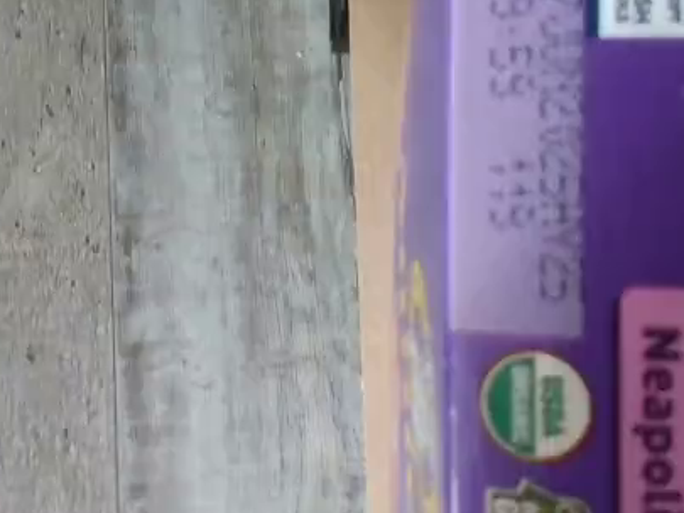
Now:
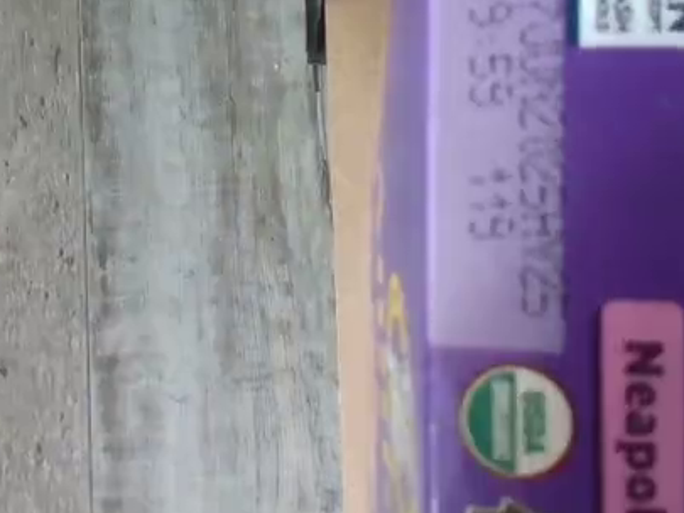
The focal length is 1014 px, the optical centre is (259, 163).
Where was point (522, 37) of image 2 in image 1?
[543, 29]
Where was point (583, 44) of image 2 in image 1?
[603, 35]
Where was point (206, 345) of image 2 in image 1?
[230, 332]
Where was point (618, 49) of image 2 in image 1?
[638, 40]
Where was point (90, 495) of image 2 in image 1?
[116, 480]
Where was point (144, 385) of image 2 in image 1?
[169, 372]
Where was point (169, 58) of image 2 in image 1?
[193, 47]
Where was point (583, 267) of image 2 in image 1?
[602, 255]
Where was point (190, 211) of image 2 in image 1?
[214, 200]
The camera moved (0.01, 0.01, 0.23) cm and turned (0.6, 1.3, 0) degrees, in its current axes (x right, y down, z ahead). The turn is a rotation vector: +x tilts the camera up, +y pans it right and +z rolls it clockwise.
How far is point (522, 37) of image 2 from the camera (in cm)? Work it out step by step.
Match in image 1: (543, 29)
Lens distortion: small
With the camera's turn undone = (543, 29) rotated by (-0.6, -1.3, 0) degrees = (518, 41)
Shift in x = 518 - 522 = -4 px, too small to triangulate
Estimated depth ≈ 9.5 cm
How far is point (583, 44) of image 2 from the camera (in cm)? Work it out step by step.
Match in image 1: (603, 35)
Lens distortion: small
With the camera's turn undone = (603, 35) rotated by (-0.6, -1.3, 0) degrees = (577, 47)
Shift in x = 577 - 583 = -6 px, too small to triangulate
Estimated depth ≈ 9.4 cm
